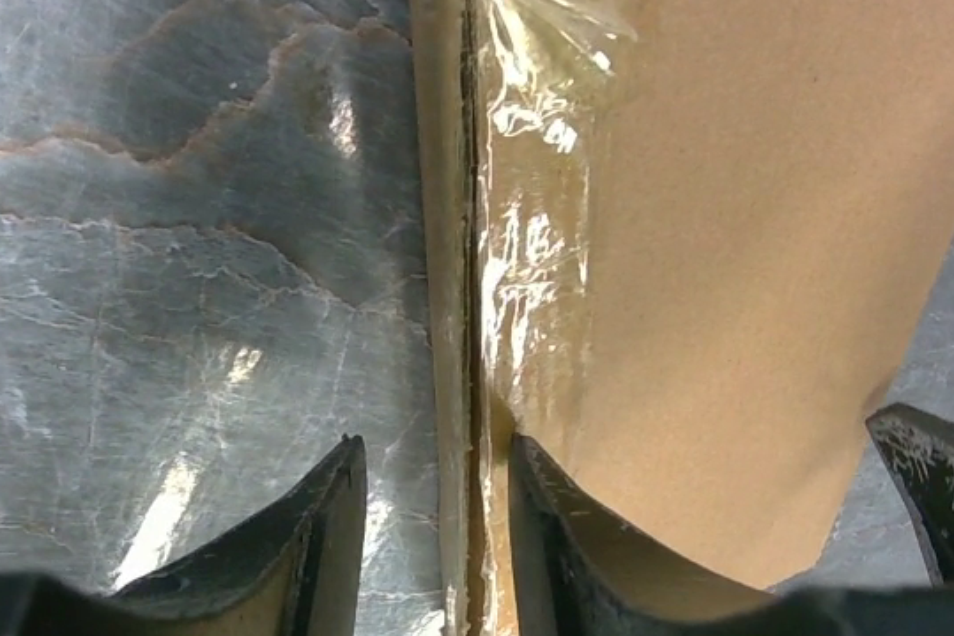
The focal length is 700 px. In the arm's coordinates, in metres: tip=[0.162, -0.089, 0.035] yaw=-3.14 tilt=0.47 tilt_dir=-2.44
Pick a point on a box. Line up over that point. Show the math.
Box: at (703, 151)
Where the gripper would land: (389, 383)
Error right in the picture ≈ 0.058 m
Error up in the picture ≈ 0.059 m
Picture right, in the arm's axes = (cos(yaw), sin(yaw)) = (cos(-3.14), sin(-3.14)) = (-1.000, -0.002)
Picture up, in the arm's axes = (-sin(yaw), cos(yaw)) = (0.002, -1.000)
Move = error right × picture right + error up × picture up = 0.058 × (-1.000, -0.002) + 0.059 × (0.002, -1.000) = (-0.058, -0.059) m
Goal = tip + move = (0.162, -0.089) + (-0.058, -0.059) = (0.104, -0.148) m
Distance to move = √((-0.058)² + (-0.059)²) = 0.083 m
Already lined up (within 0.02 m)? 0.083 ≥ 0.02, so no
